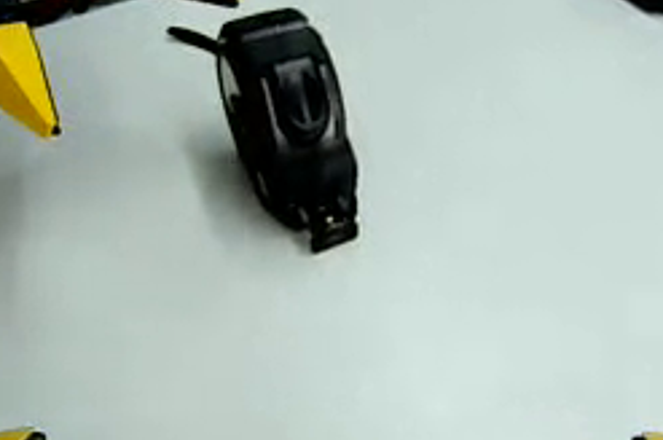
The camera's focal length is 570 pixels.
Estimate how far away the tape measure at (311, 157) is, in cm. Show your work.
Physical size ~ 11.3 cm
Edges: (238, 20), (354, 238)
Apparent size = sqrt((354 - 238)**2 + (238 - 20)**2) = 247 px
Depth = focal length * physical size / apparent size = 570 * 11.3 / 247 = 26.1 cm
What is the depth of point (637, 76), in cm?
36.0
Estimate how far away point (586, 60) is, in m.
0.379
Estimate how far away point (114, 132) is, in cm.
34.1
